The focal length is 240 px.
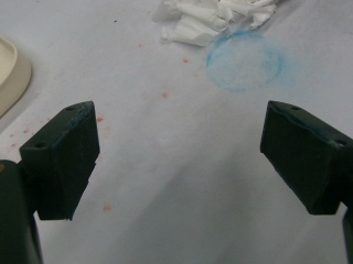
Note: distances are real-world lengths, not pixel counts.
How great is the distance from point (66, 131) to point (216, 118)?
0.08 meters

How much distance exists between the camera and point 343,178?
0.239 ft

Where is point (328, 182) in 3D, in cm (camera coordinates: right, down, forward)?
(4.6, 1.5, 7.3)

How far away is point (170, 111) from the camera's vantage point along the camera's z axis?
146 mm

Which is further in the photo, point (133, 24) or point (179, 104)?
point (133, 24)

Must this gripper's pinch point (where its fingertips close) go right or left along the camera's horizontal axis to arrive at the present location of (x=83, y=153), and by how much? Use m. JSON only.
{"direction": "left", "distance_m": 0.037}

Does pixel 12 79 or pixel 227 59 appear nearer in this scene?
pixel 227 59

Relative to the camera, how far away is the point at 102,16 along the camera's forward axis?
20.9cm

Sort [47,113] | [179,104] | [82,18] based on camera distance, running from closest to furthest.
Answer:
[179,104] < [47,113] < [82,18]

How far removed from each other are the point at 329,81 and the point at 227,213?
0.292 feet

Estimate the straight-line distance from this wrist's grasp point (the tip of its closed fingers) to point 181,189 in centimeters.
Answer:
3.7

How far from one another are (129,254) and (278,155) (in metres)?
0.08

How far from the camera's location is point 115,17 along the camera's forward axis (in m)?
0.20

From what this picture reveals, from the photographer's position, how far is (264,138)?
10.2cm

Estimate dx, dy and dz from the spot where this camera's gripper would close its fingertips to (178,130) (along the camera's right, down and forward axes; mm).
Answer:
(0, 4, 31)

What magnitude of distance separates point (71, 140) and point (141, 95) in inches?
3.19

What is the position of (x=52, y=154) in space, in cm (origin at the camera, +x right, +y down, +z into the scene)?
(-3.7, 0.7, 7.0)

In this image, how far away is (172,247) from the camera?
0.363 feet

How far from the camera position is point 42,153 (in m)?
0.07

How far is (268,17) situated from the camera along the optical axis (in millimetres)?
158

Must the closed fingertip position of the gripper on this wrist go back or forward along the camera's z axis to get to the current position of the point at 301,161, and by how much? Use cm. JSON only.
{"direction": "back", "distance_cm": 2.6}

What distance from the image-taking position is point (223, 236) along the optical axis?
4.26 inches

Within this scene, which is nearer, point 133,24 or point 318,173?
point 318,173

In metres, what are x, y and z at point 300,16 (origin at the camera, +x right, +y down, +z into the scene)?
(0.079, -0.075, 0.155)

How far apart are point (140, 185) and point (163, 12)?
0.14m

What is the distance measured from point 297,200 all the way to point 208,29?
0.403 ft

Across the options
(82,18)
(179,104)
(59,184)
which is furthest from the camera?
(82,18)
